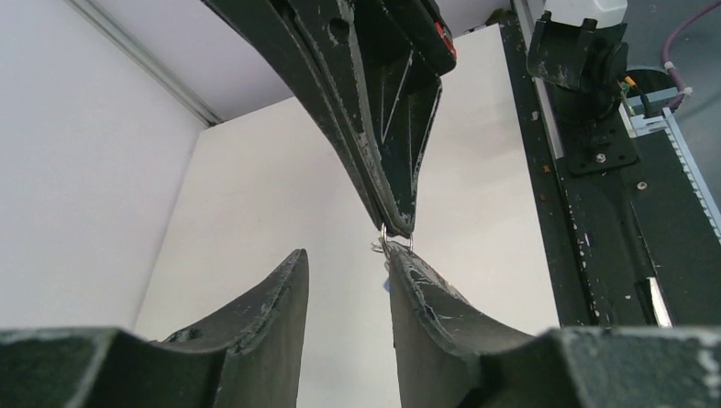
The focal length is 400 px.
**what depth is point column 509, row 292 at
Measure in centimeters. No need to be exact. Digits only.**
45

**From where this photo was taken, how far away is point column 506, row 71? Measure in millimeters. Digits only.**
622

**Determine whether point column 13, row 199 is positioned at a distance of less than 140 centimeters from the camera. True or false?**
true

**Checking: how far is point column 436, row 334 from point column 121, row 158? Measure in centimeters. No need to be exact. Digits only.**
85

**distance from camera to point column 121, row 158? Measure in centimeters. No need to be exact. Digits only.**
76

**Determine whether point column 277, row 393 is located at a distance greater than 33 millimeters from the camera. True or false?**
true

